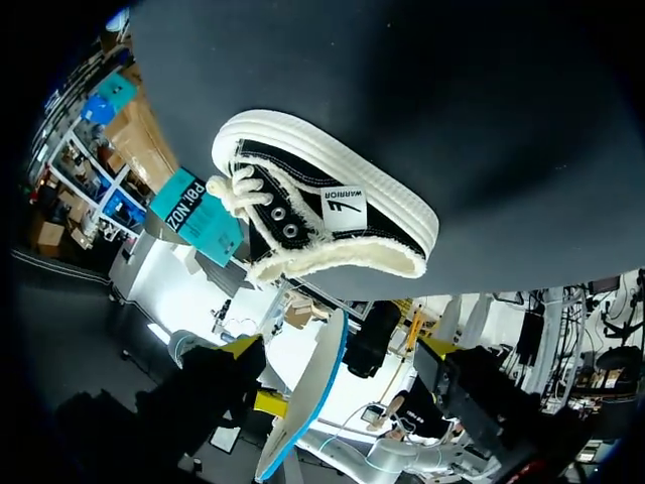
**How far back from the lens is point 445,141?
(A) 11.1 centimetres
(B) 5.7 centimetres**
A

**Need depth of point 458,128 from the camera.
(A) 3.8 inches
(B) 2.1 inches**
A

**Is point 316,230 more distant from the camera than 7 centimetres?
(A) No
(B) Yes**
B

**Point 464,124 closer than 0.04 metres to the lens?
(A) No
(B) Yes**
A

